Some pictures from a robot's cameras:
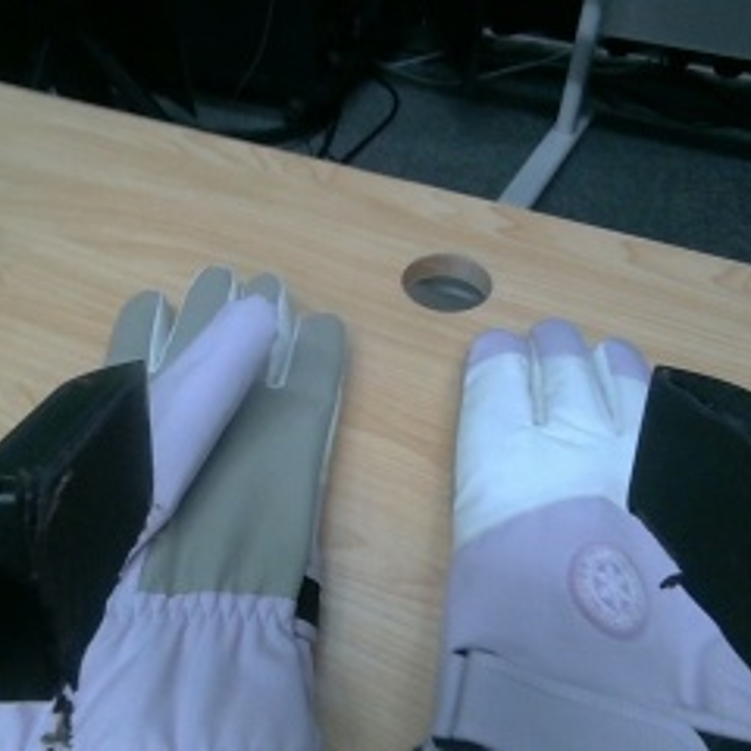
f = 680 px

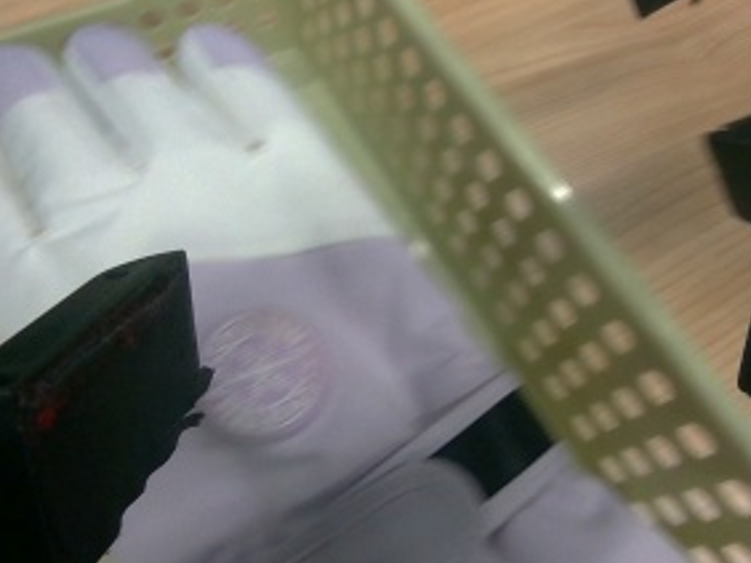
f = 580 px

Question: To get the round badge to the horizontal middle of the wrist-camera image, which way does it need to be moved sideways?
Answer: Right

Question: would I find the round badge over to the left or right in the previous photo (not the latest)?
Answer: Right

